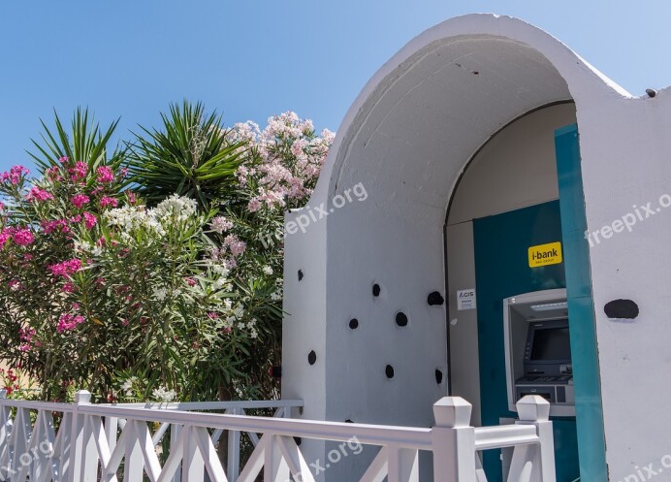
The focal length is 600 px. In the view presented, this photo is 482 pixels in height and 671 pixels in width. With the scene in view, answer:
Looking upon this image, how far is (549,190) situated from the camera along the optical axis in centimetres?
519

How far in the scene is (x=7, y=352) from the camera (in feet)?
20.5

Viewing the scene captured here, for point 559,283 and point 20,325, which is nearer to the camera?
point 559,283

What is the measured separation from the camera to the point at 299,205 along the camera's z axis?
6.89 m

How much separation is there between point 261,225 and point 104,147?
213 cm

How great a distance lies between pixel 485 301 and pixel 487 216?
2.59 feet

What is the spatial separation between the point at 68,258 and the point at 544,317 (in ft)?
14.7

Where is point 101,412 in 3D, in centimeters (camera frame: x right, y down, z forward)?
(-147, 108, 377)

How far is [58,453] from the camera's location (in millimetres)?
4544

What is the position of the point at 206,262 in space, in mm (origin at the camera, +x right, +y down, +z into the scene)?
(-1118, 184, 5202)

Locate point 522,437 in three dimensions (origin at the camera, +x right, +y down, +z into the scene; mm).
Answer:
(667, 704, 2148)

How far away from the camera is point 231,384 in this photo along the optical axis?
18.3 feet

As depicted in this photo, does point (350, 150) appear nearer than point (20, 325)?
Yes

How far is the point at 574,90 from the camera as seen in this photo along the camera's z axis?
3674mm

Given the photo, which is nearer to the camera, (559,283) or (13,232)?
(559,283)

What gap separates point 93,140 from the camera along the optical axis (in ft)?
22.7

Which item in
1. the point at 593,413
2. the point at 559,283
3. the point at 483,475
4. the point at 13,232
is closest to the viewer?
the point at 483,475

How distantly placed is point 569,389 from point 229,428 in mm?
2780

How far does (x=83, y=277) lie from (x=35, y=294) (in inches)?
45.1

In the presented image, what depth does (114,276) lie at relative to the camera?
15.7 feet

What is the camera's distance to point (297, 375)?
520 cm

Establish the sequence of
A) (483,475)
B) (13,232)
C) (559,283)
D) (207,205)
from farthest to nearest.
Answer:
(207,205)
(13,232)
(559,283)
(483,475)

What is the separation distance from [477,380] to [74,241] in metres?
3.85
